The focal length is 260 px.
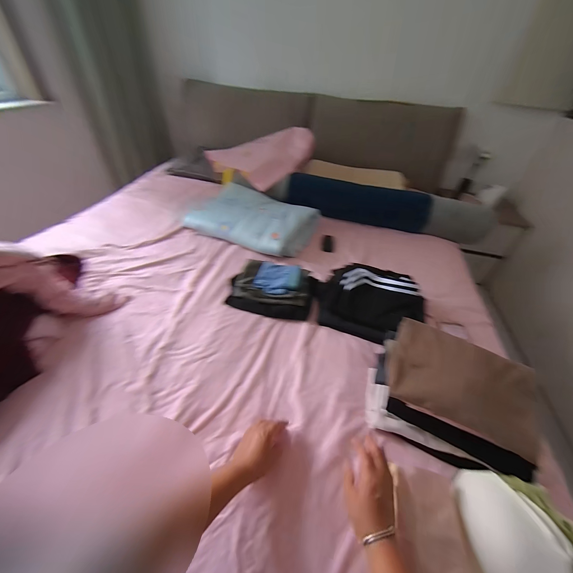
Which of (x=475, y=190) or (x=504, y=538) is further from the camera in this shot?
(x=475, y=190)

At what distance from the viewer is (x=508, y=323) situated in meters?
1.72

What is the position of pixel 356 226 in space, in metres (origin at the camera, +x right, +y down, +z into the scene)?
(0.376, -0.324, 1.371)

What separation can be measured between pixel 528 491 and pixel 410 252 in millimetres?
863

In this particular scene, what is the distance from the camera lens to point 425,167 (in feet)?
5.51

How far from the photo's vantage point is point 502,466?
1.628 feet

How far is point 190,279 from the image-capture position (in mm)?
912

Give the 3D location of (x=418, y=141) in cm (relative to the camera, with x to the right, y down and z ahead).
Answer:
(82.6, -90.7, 160.6)

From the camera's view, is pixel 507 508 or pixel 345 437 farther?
pixel 345 437

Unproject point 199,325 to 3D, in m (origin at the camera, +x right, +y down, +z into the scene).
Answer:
(-0.258, 0.115, 0.757)

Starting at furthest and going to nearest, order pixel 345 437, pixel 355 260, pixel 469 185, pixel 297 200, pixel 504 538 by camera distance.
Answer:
pixel 469 185, pixel 297 200, pixel 355 260, pixel 345 437, pixel 504 538

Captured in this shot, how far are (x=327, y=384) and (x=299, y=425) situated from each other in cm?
12.4

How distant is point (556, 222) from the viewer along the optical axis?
1.46 meters

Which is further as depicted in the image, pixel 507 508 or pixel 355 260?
pixel 355 260

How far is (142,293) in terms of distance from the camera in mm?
864

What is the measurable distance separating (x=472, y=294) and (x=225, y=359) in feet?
2.95

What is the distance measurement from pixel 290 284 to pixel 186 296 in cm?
34.4

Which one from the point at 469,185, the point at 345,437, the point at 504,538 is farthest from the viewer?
the point at 469,185

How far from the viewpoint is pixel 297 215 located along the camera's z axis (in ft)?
3.69

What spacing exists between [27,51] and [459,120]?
2221 mm

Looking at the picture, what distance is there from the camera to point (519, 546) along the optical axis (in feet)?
1.27

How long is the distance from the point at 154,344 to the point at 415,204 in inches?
51.38

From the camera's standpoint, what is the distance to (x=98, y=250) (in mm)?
1009
